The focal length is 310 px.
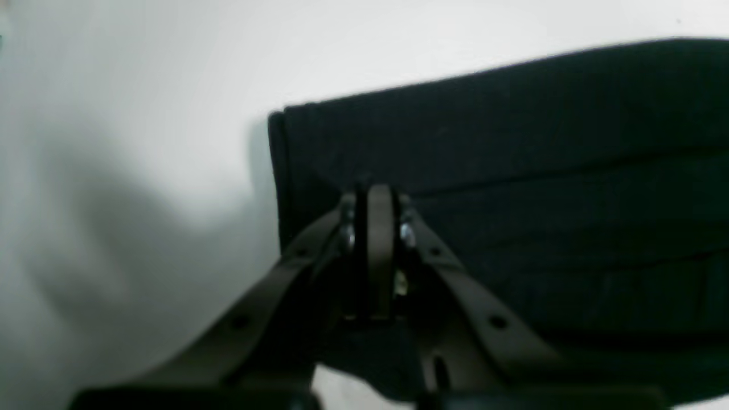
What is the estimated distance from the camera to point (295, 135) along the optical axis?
0.578ft

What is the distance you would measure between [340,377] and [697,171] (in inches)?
8.93

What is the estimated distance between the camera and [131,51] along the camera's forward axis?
0.694 ft

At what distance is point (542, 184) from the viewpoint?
161mm

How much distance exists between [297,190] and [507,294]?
0.400 ft

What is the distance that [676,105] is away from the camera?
16.4cm

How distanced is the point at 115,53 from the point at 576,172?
0.31 meters

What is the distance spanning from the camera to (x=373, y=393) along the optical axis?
0.567ft

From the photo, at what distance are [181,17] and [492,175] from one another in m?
0.23

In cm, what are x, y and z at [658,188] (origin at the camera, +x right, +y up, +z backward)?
(15.9, 1.1, -16.9)

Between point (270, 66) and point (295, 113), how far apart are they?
41mm

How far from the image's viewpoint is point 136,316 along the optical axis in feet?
0.70

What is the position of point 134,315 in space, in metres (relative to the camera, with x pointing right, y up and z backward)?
(-0.163, -0.075, -0.212)

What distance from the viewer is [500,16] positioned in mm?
173

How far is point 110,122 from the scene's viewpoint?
8.45 inches

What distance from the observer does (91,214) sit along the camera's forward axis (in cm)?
21.8

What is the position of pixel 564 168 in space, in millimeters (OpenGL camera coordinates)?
(102, 21, -163)

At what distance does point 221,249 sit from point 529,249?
0.18 meters
